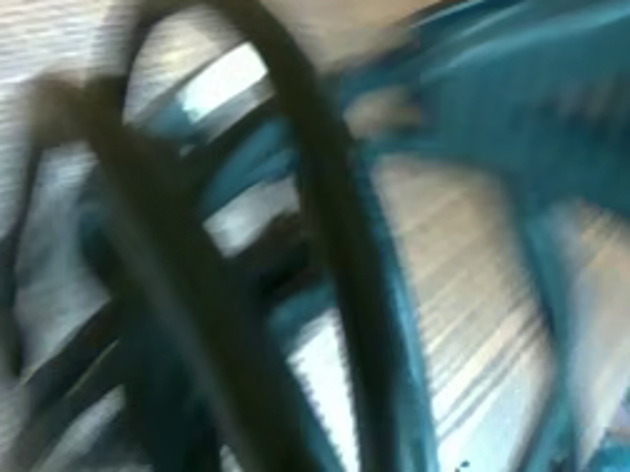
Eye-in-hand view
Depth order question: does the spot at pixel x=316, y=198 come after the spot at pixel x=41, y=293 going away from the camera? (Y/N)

N

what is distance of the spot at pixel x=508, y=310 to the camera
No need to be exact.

57 centimetres

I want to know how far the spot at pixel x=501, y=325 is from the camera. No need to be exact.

56 centimetres

